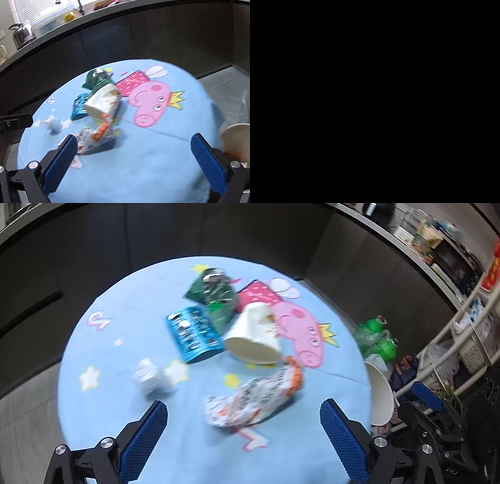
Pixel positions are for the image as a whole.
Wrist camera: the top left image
What distance is the dark kitchen counter located at (157, 2) from the camera at? Give it in metres. Reply in plain English.

Its depth is about 0.762 m.

Depth of the snack wrapper located at (95, 137) from the viewer? Give it in metres. Reply in plain English.

About 0.250 m from the camera.

Guess how far the bare cloth located at (134, 183) is from the lens. Give it in metres. Reply in plain English.

0.193 m.

How far into the scene is the spot at pixel (241, 118), counting from the camera? Give it in metres. Reply in plain English.

Maybe 0.718 m.

what's the real distance the dark kitchen counter located at (157, 2) to the snack wrapper located at (95, 137)
Give it in metres. Reply in plain English.

They're about 0.933 m apart.

Say the depth of the spot at pixel (64, 120). Give it in metres. Reply in plain English.

Estimated at 0.372 m.

Depth-wise, the spot at pixel (32, 55) or the spot at pixel (106, 159): which comes first? Reply in plain English.

The spot at pixel (106, 159) is closer.

Please determine how far apart the spot at pixel (209, 15) and the bare cloth located at (134, 183) are. Give it in metres. Reply in plain English.

Just about 1.260 m.

